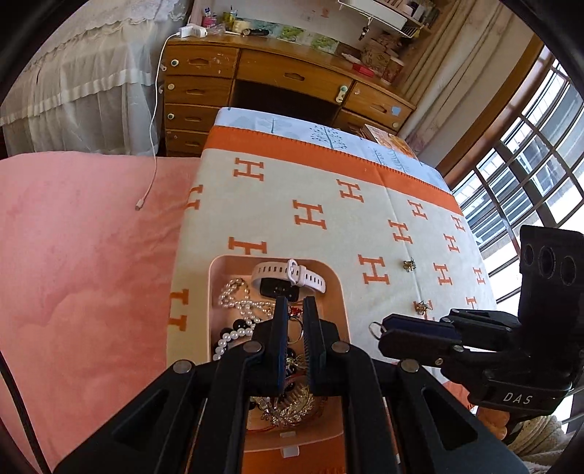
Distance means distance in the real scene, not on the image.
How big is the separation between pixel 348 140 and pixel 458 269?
0.39 m

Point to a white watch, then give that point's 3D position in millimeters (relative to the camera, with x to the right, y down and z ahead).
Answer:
(292, 275), at (2, 25, 198)

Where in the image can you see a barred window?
[529,164]

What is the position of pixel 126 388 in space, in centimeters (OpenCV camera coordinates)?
(-25.4, 21.8, 22.5)

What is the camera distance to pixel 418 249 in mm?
359

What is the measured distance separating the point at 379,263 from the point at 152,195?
0.45 m

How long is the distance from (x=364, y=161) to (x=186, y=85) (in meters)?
0.89

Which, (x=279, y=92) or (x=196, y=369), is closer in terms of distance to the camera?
(x=196, y=369)

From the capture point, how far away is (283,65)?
27.88 inches

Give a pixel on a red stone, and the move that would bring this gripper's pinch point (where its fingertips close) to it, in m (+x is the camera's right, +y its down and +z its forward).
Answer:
(295, 312), offset (0.005, 0.035, 0.104)

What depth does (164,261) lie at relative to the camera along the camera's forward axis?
34.6cm

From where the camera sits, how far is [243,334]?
0.20 meters

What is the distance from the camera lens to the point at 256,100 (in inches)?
34.97

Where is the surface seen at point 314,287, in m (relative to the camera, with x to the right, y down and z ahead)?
(0.023, 0.037, 0.209)

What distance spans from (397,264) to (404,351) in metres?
0.24

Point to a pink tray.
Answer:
[212,292]

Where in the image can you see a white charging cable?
(142, 199)

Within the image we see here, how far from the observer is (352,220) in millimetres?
339

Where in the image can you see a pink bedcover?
(91,237)

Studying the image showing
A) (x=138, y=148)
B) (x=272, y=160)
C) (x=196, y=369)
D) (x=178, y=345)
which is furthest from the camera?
(x=138, y=148)

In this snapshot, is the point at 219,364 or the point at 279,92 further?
the point at 279,92

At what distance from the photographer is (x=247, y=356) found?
73mm

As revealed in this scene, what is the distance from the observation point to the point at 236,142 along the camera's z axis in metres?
0.35
